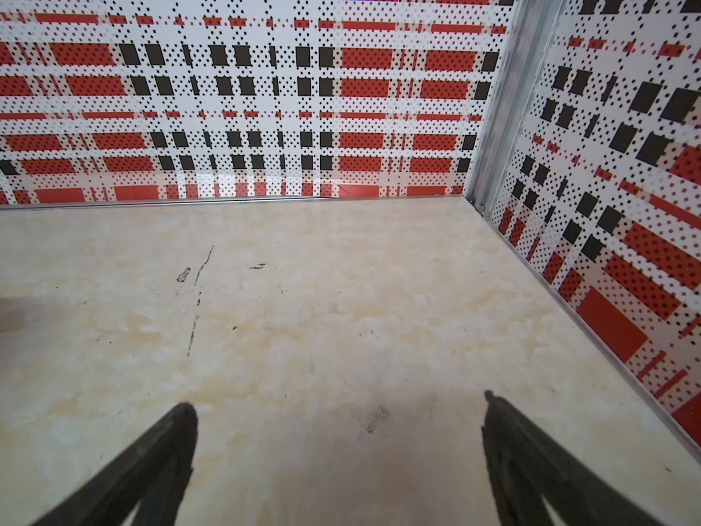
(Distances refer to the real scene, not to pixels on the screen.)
The distance of the point at (267, 506) from the point at (187, 55) is about 45.1 centimetres.
The camera sees the point at (511, 325) at a depth of 27.4 centimetres.
Looking through the camera, the point at (421, 62) is about 39.5 centimetres away.
Of the point at (601, 492) and the point at (267, 506), the shallower in depth is the point at (601, 492).
In this image, the depth of the point at (614, 240) is roughly 30.6 centimetres.
From the camera's viewpoint, the closer of the point at (187, 55) and the point at (667, 385) is the point at (667, 385).
Between the point at (667, 385) and the point at (601, 492), the distance is 30.6 centimetres.
